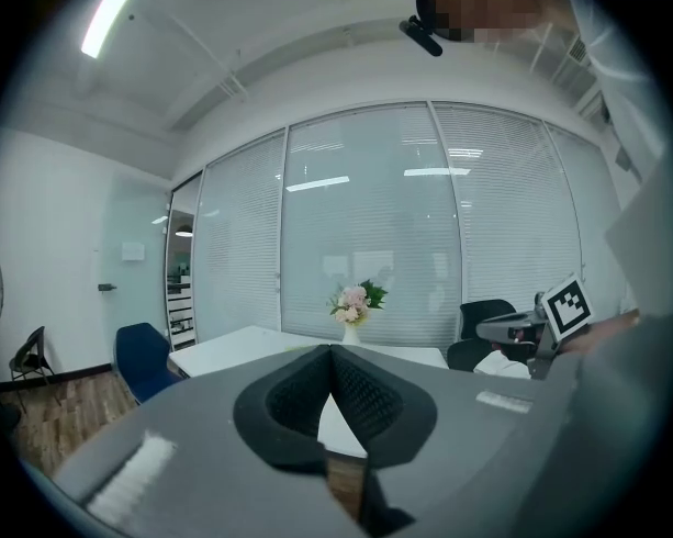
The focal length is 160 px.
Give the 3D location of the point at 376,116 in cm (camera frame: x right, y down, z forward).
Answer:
(27.4, -103.5, 86.8)

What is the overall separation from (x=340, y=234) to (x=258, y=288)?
67.4 cm

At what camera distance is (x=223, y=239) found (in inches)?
47.22

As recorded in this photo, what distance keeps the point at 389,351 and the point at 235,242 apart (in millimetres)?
1275

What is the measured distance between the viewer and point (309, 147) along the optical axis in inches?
39.31

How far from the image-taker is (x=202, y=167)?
133.1 centimetres

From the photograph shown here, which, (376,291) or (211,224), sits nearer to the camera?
(376,291)

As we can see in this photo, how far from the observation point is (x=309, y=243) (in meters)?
0.980

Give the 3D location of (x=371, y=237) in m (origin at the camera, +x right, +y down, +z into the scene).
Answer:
(0.191, -0.170, 0.880)

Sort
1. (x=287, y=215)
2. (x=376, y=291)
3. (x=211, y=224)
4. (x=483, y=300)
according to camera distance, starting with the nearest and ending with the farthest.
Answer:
(x=376, y=291) < (x=483, y=300) < (x=287, y=215) < (x=211, y=224)

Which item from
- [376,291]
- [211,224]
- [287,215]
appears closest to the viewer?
[376,291]

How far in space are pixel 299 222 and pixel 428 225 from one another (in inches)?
29.71

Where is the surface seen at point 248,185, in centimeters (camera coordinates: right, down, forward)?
(-70.1, -67.0, 114.0)

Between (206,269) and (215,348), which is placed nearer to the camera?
(215,348)

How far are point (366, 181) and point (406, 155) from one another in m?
0.302

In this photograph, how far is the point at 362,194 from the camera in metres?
0.893

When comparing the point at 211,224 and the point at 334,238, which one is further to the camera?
the point at 211,224

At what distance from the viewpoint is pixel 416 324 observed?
2.653ft

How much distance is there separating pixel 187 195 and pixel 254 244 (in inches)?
61.64

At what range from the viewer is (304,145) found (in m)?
1.008

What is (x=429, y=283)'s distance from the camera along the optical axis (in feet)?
2.608

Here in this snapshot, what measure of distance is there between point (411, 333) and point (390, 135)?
46.72 inches

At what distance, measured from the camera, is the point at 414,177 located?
81.3cm
